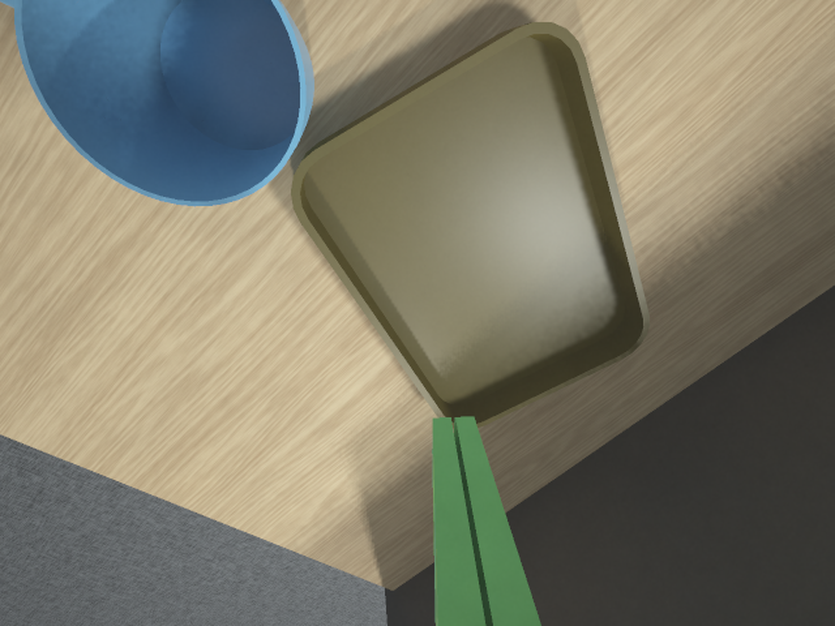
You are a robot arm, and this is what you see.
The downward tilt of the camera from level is 59 deg.
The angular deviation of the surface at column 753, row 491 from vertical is 0 deg.
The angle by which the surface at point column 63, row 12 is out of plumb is 1 deg.
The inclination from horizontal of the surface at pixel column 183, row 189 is 89 deg.
